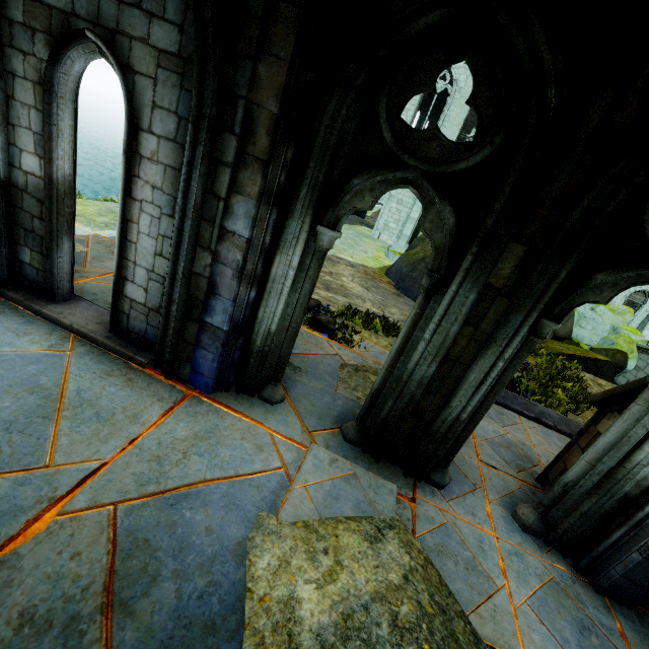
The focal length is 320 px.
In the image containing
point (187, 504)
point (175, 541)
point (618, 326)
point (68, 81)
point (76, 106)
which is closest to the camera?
point (175, 541)

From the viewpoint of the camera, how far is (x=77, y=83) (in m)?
3.27

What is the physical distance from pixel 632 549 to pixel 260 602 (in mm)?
3479

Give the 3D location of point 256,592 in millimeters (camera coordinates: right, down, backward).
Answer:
(-477, 1868, -2260)

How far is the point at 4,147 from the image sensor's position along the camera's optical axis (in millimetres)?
3455

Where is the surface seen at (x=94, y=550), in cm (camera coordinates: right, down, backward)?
(-154, 152, -218)

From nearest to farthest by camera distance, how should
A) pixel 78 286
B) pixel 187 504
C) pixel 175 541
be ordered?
pixel 175 541
pixel 187 504
pixel 78 286

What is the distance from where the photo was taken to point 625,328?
21.5 metres

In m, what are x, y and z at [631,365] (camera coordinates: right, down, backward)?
(19.28, 2.58, -20.39)

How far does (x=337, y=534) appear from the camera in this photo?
2.78 metres

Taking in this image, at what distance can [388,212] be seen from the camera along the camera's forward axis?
948 inches

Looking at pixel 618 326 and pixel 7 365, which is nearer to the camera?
pixel 7 365

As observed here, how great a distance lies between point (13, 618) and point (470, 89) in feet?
83.8

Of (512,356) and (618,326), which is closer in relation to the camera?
(512,356)

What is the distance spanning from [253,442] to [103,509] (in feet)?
4.41

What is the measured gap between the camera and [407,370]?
333 centimetres

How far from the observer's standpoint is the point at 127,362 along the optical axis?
3793mm

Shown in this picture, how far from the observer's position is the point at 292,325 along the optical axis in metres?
3.65

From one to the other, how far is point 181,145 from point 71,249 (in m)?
2.12

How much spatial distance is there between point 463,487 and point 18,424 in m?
4.57

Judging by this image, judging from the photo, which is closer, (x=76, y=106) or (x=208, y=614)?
(x=208, y=614)

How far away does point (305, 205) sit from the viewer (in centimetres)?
307

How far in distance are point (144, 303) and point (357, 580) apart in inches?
133
